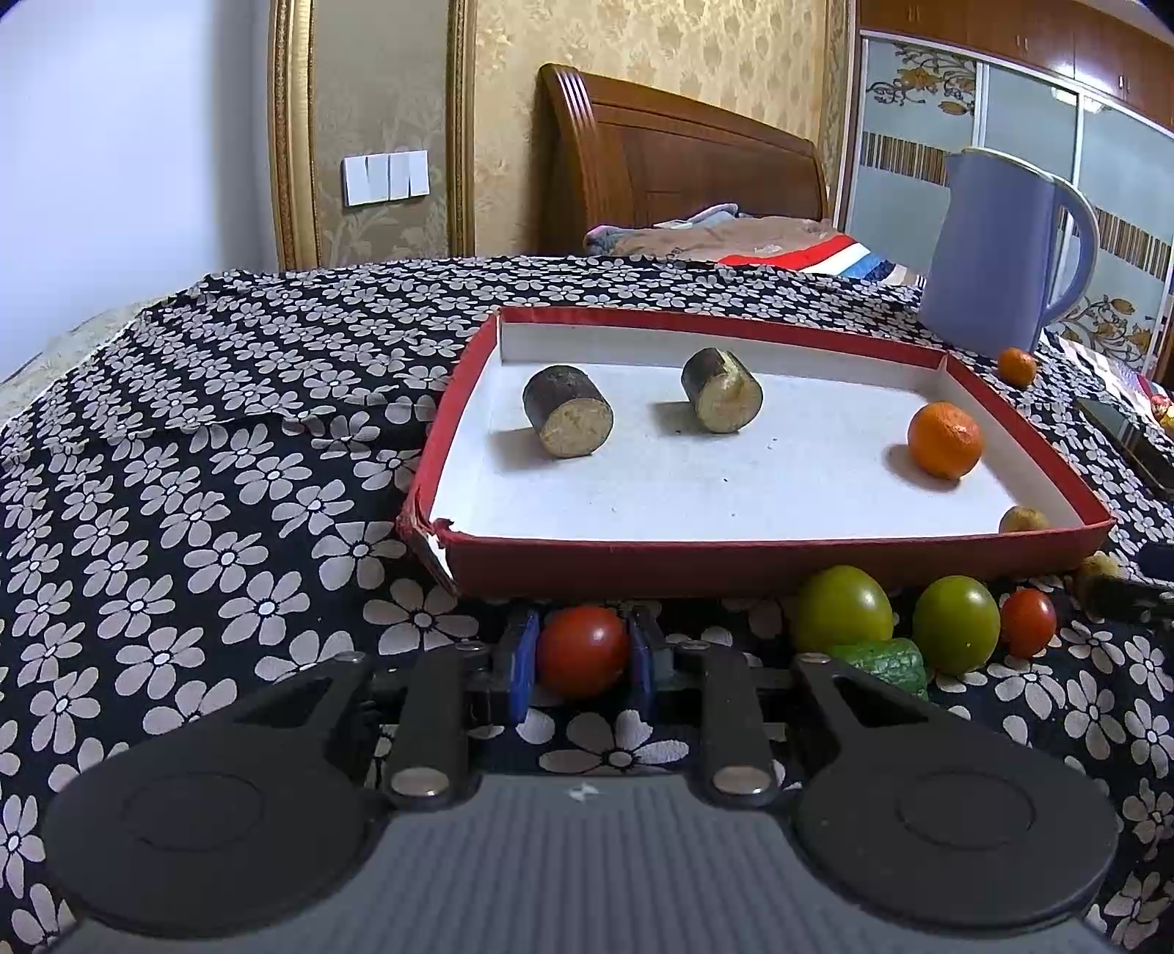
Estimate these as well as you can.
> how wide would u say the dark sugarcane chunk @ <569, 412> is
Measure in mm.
32 mm.
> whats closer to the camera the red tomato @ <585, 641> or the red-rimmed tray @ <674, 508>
The red tomato.
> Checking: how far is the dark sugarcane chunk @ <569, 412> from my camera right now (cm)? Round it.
23 cm.
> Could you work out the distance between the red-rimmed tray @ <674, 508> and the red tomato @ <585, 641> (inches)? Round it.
4 in.
